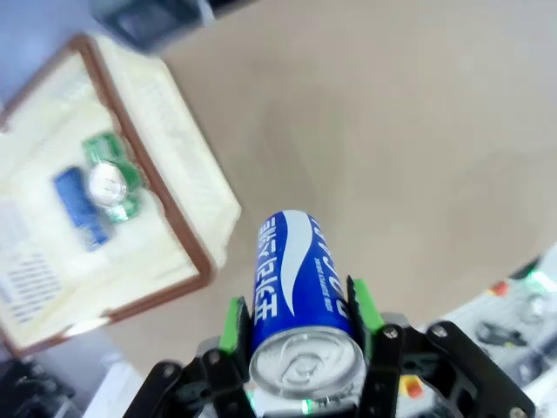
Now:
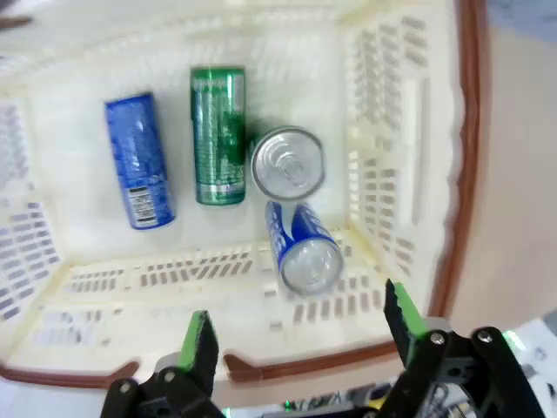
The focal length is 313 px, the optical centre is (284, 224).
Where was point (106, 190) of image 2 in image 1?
[76, 231]
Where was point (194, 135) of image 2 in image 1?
hidden
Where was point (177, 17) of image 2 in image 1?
[58, 118]
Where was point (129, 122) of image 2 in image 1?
[64, 184]
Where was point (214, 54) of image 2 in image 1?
[100, 124]
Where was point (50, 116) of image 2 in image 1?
[34, 195]
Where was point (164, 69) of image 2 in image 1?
[79, 145]
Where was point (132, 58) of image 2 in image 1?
[62, 145]
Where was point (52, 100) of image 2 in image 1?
[32, 185]
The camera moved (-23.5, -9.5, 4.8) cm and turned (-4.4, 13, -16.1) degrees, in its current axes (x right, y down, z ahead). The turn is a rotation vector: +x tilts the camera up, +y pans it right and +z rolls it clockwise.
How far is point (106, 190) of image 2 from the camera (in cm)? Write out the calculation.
Same point in image 1: (76, 231)
Lens distortion: too large to triangulate
Estimated depth ≈ 31.8 cm
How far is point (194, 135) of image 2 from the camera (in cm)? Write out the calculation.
Same point in image 1: hidden, so can't triangulate
Estimated depth ≈ 27.2 cm
